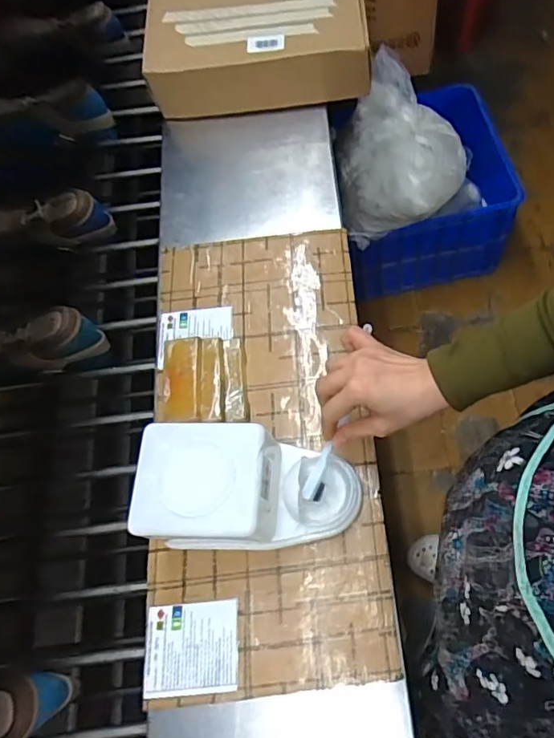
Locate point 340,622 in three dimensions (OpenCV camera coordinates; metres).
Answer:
(0.063, 0.238, 0.489)

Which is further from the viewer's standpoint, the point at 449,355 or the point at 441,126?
the point at 441,126

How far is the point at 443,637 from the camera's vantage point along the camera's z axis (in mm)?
407

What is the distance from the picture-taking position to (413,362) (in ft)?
1.45

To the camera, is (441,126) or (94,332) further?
(441,126)

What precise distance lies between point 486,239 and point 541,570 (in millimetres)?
1164

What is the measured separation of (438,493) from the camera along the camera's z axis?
129.3 cm

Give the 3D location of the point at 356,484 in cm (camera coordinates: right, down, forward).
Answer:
(8.1, 11.4, 51.1)

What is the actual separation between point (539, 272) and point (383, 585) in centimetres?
124.4

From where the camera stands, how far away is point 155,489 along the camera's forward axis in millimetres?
462

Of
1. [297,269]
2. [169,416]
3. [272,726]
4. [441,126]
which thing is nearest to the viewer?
[272,726]

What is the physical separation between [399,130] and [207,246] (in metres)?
0.62

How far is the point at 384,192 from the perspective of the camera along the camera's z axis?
107.9 centimetres

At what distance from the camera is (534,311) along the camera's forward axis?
0.40 meters

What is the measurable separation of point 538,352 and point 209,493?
0.29 metres

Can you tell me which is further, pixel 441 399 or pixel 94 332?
pixel 94 332

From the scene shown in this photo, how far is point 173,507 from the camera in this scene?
45.1 centimetres

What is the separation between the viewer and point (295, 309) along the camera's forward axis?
624mm

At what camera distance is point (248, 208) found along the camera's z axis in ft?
2.35

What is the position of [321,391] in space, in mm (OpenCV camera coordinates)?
(44, 21, 474)

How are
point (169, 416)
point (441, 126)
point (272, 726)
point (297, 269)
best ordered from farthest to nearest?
point (441, 126)
point (297, 269)
point (169, 416)
point (272, 726)

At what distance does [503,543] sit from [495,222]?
3.637 ft

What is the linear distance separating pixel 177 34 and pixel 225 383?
1.719ft
